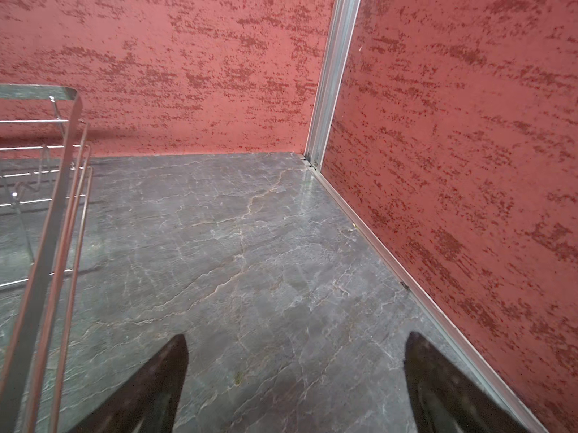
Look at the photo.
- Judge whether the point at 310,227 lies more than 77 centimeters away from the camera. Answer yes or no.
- No
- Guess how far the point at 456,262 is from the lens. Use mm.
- Approx. 307 millimeters
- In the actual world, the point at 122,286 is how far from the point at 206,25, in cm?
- Approx. 36.3 centimeters
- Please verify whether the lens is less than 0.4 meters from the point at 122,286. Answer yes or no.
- Yes
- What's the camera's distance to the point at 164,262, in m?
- Approx. 0.262 meters
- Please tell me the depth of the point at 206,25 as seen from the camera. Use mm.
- Approx. 367 millimeters
